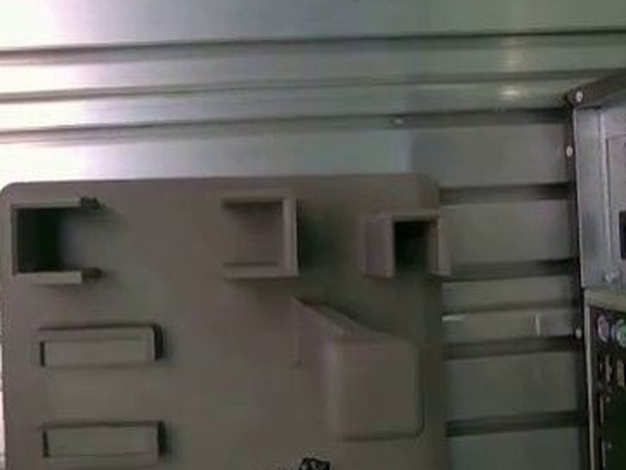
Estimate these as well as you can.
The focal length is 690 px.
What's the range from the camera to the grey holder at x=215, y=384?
about 0.335 metres
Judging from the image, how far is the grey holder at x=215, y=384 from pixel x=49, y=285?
about 0.094 metres
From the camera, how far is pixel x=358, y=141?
about 0.351 metres
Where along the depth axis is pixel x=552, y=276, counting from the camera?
about 0.370 metres
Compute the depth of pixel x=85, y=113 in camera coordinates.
about 0.331 metres
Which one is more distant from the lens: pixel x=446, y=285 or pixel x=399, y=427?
pixel x=446, y=285
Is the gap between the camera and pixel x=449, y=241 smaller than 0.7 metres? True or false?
true
